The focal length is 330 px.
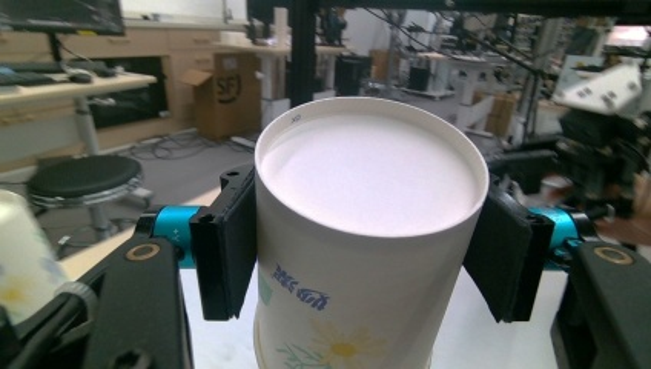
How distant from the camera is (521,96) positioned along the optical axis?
169.2cm

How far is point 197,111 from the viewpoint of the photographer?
8.710ft

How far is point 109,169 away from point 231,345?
104.9cm

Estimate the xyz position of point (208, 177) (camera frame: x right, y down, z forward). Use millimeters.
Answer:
(-722, -41, 2045)

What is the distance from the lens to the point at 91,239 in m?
1.312

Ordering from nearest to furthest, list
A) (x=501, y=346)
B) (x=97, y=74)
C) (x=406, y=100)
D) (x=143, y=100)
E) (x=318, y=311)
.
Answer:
1. (x=318, y=311)
2. (x=501, y=346)
3. (x=97, y=74)
4. (x=143, y=100)
5. (x=406, y=100)

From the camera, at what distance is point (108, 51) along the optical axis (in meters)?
2.232

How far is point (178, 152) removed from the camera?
237.5cm

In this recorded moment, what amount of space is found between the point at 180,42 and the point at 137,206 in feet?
5.088

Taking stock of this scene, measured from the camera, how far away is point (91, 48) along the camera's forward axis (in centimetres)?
214.2

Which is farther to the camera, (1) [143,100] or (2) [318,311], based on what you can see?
(1) [143,100]

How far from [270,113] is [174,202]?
920 mm

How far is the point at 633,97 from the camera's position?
264 millimetres

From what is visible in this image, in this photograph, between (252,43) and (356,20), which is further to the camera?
(356,20)

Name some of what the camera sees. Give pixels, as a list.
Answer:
- cup (367, 177)

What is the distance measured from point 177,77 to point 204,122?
1.453 feet

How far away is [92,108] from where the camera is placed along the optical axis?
2.263 m

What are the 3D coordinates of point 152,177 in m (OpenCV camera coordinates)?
(-1.042, -0.041, 2.001)
